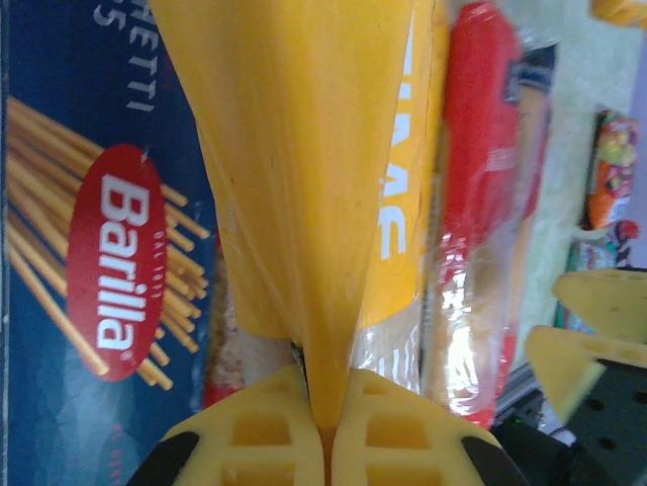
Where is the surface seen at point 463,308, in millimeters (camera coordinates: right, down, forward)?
(77, 36, 218)

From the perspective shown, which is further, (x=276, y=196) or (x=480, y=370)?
(x=480, y=370)

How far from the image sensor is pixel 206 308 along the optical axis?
0.17 meters

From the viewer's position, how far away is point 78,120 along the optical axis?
0.408 feet

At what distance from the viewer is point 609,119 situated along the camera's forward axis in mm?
487

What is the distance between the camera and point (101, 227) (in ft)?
0.43

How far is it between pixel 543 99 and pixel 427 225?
0.471 feet

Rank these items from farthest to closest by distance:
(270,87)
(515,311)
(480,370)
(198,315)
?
(515,311), (480,370), (198,315), (270,87)

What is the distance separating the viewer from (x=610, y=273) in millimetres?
240

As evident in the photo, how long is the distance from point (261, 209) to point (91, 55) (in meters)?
0.10

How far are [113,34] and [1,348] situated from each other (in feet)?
0.35

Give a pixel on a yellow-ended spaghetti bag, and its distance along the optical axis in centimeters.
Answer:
(303, 151), 6.6 centimeters

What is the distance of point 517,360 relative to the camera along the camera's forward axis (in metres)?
0.48

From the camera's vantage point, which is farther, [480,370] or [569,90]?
[569,90]

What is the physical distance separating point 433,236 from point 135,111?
0.484 feet

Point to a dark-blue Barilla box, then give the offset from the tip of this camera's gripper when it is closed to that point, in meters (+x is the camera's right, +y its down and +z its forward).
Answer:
(61, 131), offset (-0.083, -0.064, 0.027)

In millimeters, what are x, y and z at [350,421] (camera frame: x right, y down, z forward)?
(5, 30, 67)

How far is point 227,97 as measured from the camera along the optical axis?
6.7cm

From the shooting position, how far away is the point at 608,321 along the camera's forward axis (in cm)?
23.8
